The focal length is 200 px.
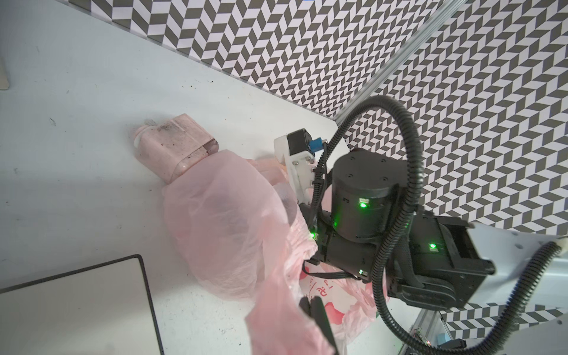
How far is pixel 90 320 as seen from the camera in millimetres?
177

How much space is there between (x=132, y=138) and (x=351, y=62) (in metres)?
0.643

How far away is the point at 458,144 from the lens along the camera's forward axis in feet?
2.038

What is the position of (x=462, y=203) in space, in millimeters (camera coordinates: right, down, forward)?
(491, 26, 623)

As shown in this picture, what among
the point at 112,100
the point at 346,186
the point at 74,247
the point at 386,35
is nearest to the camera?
the point at 346,186

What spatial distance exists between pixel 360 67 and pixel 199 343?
2.633ft

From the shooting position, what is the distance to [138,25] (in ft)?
1.221

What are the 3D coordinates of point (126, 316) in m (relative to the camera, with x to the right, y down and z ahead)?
(-0.176, 0.112, 0.193)

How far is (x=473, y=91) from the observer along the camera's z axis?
1.942 ft

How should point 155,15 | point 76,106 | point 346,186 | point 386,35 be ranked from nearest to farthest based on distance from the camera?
point 346,186
point 76,106
point 155,15
point 386,35

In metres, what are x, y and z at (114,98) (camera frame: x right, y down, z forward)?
(-0.276, -0.129, 0.286)

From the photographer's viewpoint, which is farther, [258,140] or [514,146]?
[514,146]

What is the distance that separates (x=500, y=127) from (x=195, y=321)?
0.814 metres

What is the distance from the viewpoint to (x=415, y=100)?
2.265 ft

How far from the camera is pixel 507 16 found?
539mm

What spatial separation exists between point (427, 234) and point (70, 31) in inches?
20.82

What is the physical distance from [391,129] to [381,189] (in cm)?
68.6

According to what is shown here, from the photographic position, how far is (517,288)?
0.146 metres

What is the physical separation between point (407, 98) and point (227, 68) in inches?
23.54

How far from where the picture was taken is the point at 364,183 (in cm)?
16.0

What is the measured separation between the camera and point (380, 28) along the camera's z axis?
0.593 metres

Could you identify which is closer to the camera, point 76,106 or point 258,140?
point 76,106

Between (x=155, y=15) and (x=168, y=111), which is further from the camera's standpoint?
(x=155, y=15)
